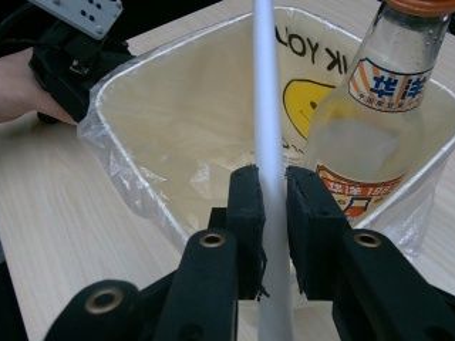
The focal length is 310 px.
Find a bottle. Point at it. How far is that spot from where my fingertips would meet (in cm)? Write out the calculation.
Where the fingertips would meet: pixel (269, 188), depth ≈ 11.2 cm
Bottle: pixel (366, 130), depth ≈ 15.0 cm
Ahead = object depth − fingertip depth = 15.0 − 11.2 = 3.8 cm
Right of the fingertips ≈ 5.0 cm
Down from the fingertips ≈ -2.6 cm
Total distance = √(ahead² + right² + down²) = √(3.8² + 5.0² + (-2.6)²) = 6.8 cm
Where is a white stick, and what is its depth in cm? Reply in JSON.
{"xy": [269, 151], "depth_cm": 11.0}
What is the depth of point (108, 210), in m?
0.295
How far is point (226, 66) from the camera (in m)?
0.231
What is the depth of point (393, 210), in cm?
13.6
